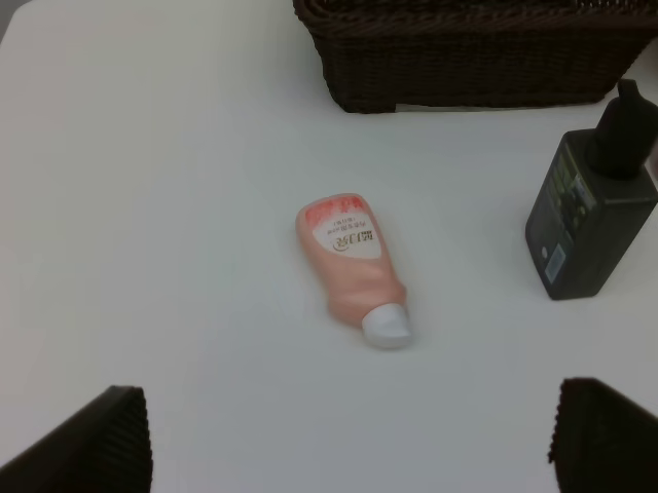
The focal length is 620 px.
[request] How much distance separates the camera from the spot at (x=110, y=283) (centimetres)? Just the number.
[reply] 42.2
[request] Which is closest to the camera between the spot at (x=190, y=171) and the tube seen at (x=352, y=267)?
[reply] tube seen at (x=352, y=267)
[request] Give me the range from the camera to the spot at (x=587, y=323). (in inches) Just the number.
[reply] 16.2
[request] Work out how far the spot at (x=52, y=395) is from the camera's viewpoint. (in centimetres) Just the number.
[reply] 37.4
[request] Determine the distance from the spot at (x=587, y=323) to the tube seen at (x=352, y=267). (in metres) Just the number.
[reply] 0.159
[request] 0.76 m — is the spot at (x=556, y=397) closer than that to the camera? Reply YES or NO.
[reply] YES
